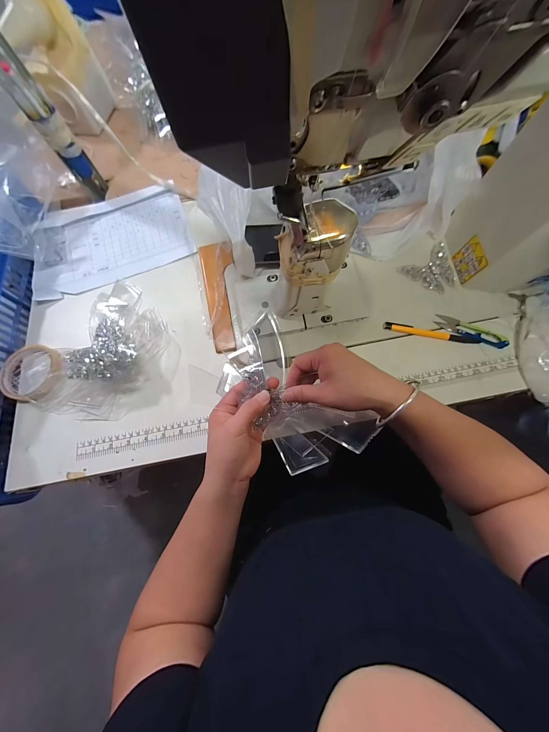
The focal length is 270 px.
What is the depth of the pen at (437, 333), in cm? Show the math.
Opposite edges: (382, 326), (480, 342)
True span across the line of sight: about 15.2 cm
Span in the image = sqrt((480 - 382)^2 + (342 - 326)^2) = 99 px
Distance = focal length * true span / span in the image = 270 * 15.2 / 99 = 41.5 cm
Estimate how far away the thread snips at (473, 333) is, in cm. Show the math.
Opposite edges: (435, 316), (509, 342)
True span across the line of sight: about 11.9 cm
Span in the image = sqrt((509 - 435)^2 + (342 - 316)^2) = 78 px
Distance = focal length * true span / span in the image = 270 * 11.9 / 78 = 41.2 cm
